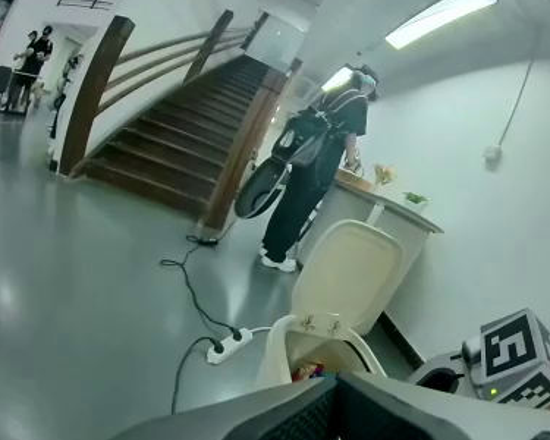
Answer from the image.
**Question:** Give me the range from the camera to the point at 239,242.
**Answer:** 1.86 m.

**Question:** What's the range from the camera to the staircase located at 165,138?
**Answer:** 2.46 m.

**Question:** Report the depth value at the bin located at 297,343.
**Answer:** 0.44 m.

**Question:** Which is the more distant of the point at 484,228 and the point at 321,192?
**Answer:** The point at 321,192.

